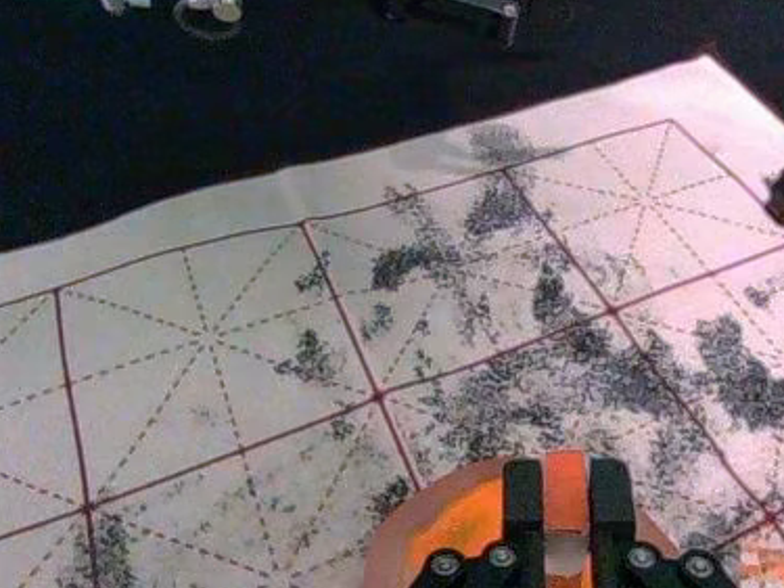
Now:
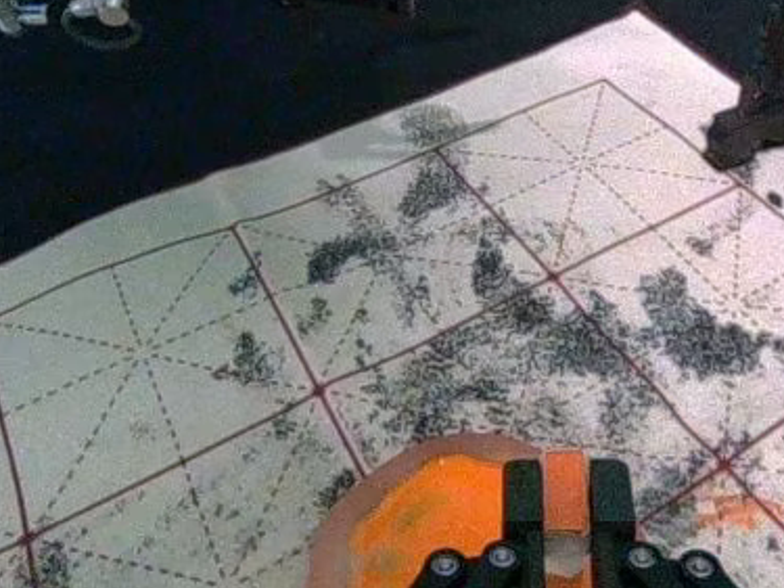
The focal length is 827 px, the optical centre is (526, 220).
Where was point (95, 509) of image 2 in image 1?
[154, 487]
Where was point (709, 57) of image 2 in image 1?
[775, 109]
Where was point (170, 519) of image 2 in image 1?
[226, 506]
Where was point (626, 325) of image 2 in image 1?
[681, 367]
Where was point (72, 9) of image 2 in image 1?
[188, 0]
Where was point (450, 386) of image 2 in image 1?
[506, 407]
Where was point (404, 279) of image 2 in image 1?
[466, 295]
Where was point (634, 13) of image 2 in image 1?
[704, 57]
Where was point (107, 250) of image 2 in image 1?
[179, 232]
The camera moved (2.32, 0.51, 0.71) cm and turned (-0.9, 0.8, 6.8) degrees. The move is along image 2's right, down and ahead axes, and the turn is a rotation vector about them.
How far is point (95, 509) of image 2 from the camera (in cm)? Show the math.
Same point in image 1: (154, 487)
Lens distortion: small
With the camera's turn undone = (154, 487) rotated by (0.9, -0.8, -6.8) degrees = (176, 517)
Disparity in x = 176 - 95 = 81 px
Pixels from centre = 176 - 526 = -350 px
Depth = (focal length × move right - pixels from centre × move ahead) / disparity = (827 × 2.32 - (-350) × 0.71) / 81 = (1918.64 - (-248.5)) / 81 = 2167.14 / 81 = 26.8 cm
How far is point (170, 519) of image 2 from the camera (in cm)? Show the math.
Same point in image 1: (226, 506)
Lens distortion: small
With the camera's turn undone = (226, 506) rotated by (0.9, -0.8, -6.8) degrees = (250, 527)
Disparity in x = 250 - 170 = 80 px
Pixels from centre = 250 - 526 = -276 px
Depth = (focal length × move right - pixels from centre × move ahead) / disparity = (827 × 2.32 - (-276) × 0.71) / 80 = (1918.64 - (-195.96)) / 80 = 2114.6 / 80 = 26.4 cm
